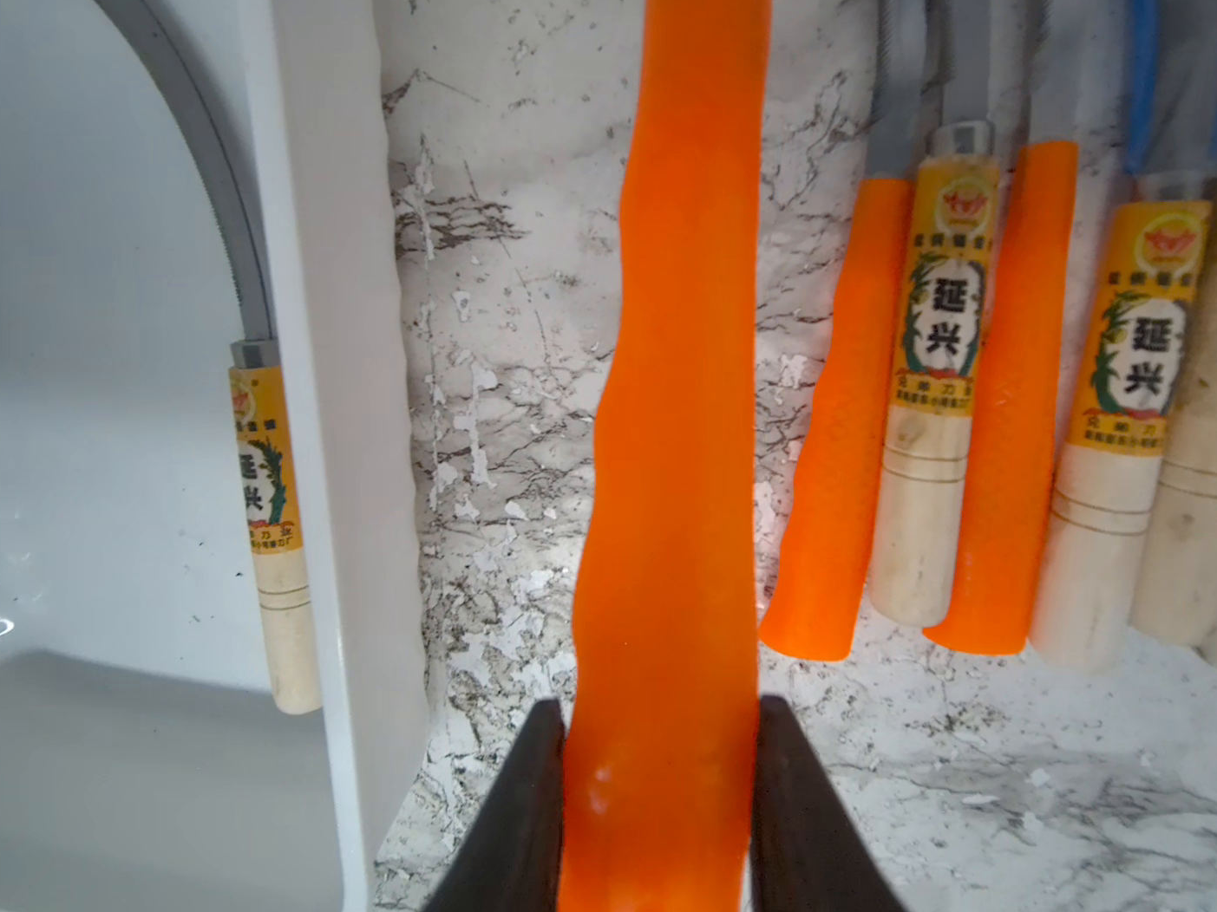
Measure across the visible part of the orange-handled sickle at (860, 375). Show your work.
Actual span ≈ 14.3 cm
Edge pixels: (801, 657), (902, 178)
Span in the image = sqrt((902 - 801)^2 + (657 - 178)^2) = 490 px
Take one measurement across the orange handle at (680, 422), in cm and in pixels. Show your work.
Actual span ≈ 2.4 cm
Edge pixels: (597, 418), (752, 427)
Span in the image = sqrt((752 - 597)^2 + (427 - 418)^2) = 155 px
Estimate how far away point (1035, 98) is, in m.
0.160
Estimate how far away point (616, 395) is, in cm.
9.0
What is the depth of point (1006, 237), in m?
0.167
